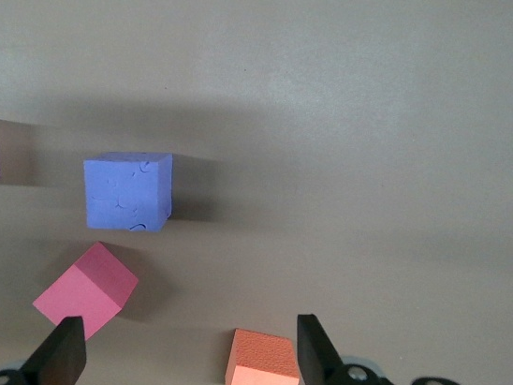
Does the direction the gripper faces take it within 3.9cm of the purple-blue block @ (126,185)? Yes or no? No.
